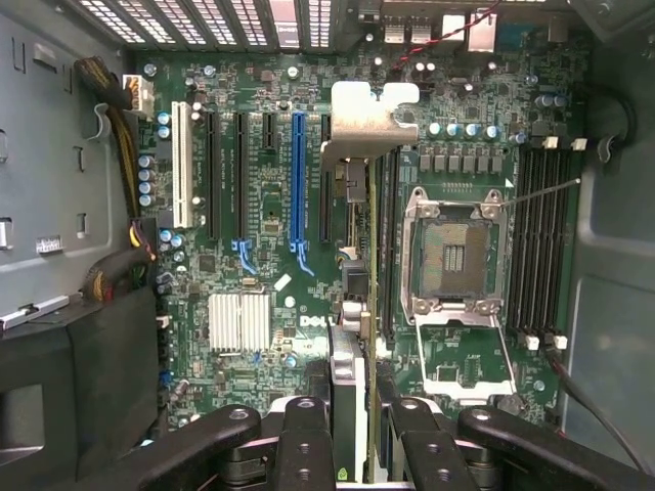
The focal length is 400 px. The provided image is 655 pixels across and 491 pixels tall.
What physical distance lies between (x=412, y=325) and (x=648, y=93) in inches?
8.23

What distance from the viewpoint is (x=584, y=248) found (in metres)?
0.293

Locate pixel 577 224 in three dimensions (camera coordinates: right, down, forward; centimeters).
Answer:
(18.9, -2.0, 30.0)

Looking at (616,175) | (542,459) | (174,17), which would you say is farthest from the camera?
(616,175)

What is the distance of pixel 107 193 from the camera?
0.264 metres

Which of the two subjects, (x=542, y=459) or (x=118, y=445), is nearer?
(x=542, y=459)

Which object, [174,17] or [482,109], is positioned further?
[482,109]

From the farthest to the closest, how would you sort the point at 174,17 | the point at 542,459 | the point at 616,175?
1. the point at 616,175
2. the point at 174,17
3. the point at 542,459

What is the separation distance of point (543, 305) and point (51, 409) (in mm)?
317

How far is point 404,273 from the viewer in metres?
0.300

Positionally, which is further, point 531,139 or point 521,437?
point 531,139

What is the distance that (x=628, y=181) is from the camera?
257 millimetres

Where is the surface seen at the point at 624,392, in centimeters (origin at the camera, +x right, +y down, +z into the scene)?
(18.9, 9.0, 25.3)

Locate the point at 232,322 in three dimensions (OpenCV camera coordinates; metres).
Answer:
(-0.069, 0.054, 0.299)

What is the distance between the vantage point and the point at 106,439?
0.218 meters

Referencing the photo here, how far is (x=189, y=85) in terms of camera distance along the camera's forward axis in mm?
281

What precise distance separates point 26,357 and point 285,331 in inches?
6.56

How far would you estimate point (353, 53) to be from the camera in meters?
0.283

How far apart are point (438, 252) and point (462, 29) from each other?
0.147m

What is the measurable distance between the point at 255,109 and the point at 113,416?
21.5 cm

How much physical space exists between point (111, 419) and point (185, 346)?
87 mm

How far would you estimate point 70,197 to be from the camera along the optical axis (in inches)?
8.84

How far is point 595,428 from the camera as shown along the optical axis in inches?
10.92
